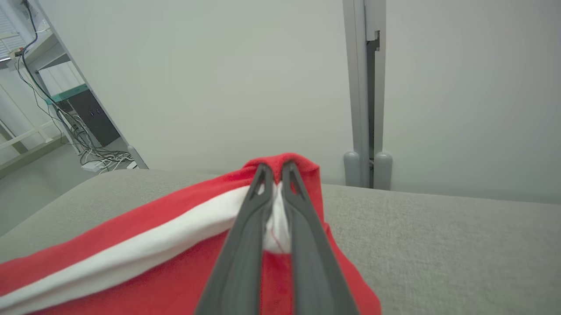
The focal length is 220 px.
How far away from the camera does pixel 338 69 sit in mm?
445

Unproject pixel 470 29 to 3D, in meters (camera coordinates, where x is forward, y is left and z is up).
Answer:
(0.327, -0.304, 0.199)

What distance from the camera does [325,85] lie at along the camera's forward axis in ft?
1.560

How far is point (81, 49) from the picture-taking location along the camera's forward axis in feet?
2.462

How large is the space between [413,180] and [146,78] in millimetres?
848

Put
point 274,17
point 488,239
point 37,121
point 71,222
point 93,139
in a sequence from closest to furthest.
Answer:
point 488,239 < point 71,222 < point 274,17 < point 93,139 < point 37,121

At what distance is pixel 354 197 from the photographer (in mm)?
267

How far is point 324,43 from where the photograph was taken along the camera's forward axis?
0.428 metres

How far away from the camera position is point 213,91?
0.614 m

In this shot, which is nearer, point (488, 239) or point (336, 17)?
point (488, 239)

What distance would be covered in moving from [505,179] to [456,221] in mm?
375

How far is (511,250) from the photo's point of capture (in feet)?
0.549

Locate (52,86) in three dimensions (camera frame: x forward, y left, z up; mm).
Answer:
(1422, 1572, 473)

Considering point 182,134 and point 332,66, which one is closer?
point 332,66

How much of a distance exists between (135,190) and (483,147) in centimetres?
67.6

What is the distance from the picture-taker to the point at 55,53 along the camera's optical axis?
3.435 feet

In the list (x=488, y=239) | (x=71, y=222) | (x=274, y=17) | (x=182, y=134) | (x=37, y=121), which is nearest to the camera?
(x=488, y=239)

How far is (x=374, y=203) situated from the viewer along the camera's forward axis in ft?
0.818

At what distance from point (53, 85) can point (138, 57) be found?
4.541 ft

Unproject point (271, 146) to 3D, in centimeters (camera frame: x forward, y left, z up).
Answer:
(64.0, 2.1, 2.5)

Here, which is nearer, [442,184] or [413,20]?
[413,20]

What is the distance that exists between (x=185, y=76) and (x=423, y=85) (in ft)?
1.964

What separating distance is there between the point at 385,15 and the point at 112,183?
0.619 metres
